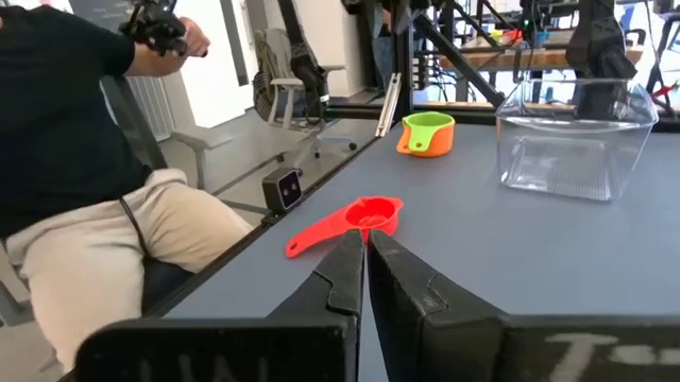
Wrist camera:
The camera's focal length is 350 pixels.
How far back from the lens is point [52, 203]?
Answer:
It's roughly 508 millimeters from the lens.
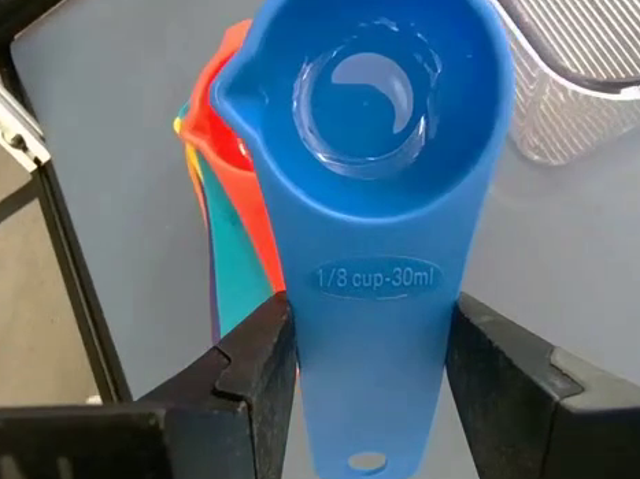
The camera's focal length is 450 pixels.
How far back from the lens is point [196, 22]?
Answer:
It's roughly 280 millimeters from the lens.
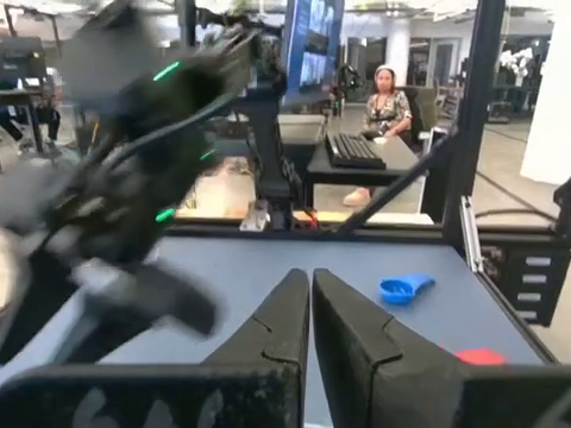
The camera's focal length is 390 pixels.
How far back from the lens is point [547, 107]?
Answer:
It's roughly 3938 millimeters from the lens.
